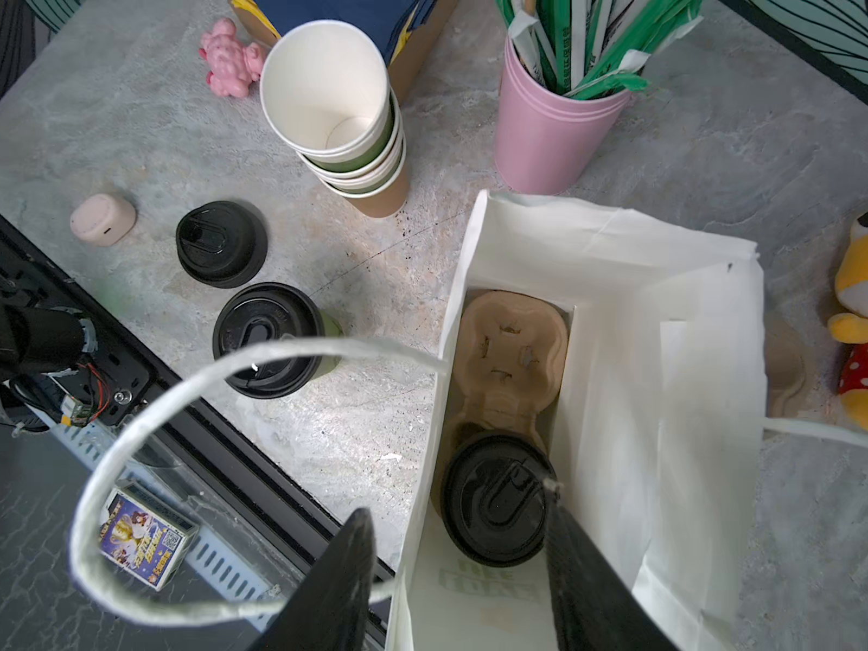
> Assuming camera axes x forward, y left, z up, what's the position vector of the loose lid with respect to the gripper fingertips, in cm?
29.6, 25.4, 12.8
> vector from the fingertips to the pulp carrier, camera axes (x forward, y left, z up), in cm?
26.7, -5.7, 2.9
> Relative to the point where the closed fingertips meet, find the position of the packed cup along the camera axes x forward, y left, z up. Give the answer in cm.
16.5, -2.9, -6.7
